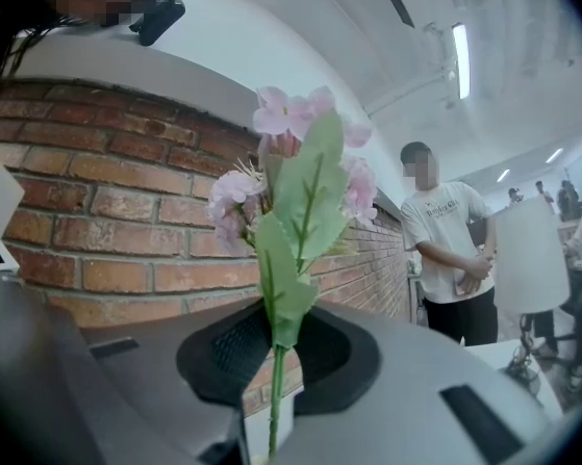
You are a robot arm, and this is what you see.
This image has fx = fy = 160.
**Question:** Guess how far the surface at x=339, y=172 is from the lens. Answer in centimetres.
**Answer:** Approx. 8.0 cm

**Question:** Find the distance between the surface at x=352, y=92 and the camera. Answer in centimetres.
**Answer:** Approx. 143.6 cm

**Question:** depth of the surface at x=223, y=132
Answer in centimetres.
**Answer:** Approx. 33.4 cm

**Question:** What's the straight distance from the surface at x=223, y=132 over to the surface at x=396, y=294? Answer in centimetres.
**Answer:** Approx. 142.0 cm

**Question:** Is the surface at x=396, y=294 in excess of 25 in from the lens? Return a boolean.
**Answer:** True

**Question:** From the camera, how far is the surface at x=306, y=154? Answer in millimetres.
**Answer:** Approx. 76 mm

